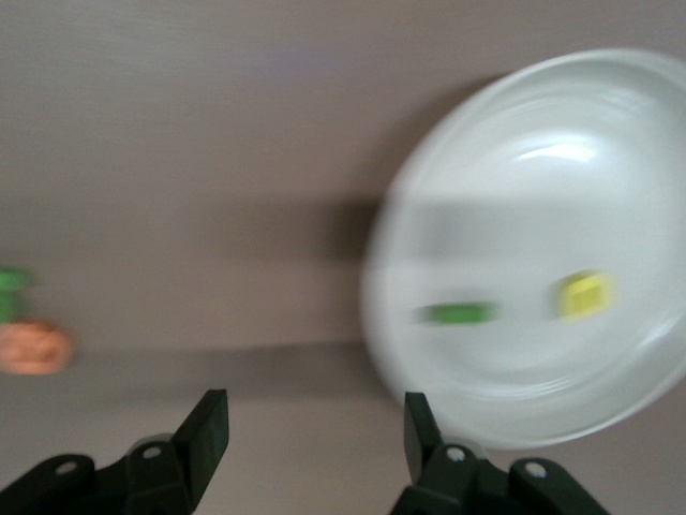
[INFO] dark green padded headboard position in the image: Can't see any dark green padded headboard
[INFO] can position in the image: No can visible
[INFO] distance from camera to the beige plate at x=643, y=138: 20.3 centimetres
